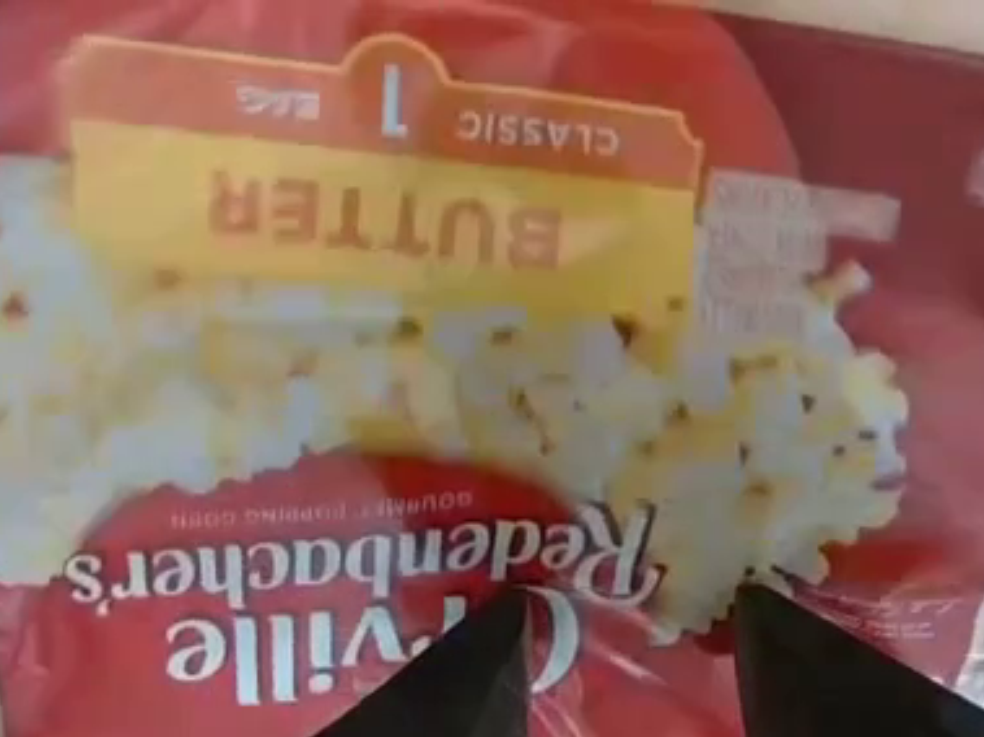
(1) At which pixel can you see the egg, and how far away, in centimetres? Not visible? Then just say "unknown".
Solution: unknown
